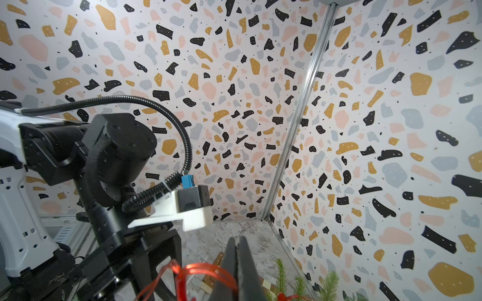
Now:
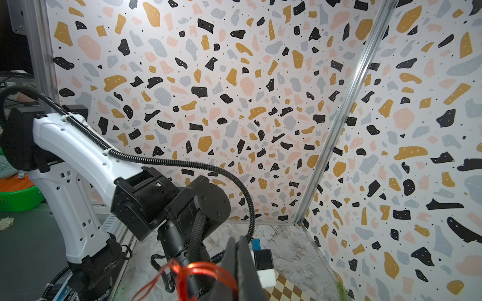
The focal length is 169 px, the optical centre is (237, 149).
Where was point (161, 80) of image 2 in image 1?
[119, 83]
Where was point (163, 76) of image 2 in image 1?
[122, 79]
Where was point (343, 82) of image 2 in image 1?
[296, 88]
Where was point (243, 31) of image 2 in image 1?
[202, 39]
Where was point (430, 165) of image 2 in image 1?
[360, 157]
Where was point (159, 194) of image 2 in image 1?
moved
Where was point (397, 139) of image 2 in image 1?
[338, 136]
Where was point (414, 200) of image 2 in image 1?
[351, 187]
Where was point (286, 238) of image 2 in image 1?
[253, 233]
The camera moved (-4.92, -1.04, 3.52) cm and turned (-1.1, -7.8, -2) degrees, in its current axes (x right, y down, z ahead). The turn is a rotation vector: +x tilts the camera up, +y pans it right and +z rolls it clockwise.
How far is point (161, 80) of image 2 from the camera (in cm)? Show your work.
Match in image 1: (119, 83)
Lens distortion: small
Without the rotation = (119, 83) rotated by (1.1, 7.8, 2) degrees = (152, 81)
Shift in x = 152 - 161 = -9 px, too small to triangulate
Depth: about 57.7 cm
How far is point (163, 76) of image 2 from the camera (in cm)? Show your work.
Match in image 1: (122, 79)
Lens distortion: small, but non-square pixels can throw off triangulation
Depth: about 57.5 cm
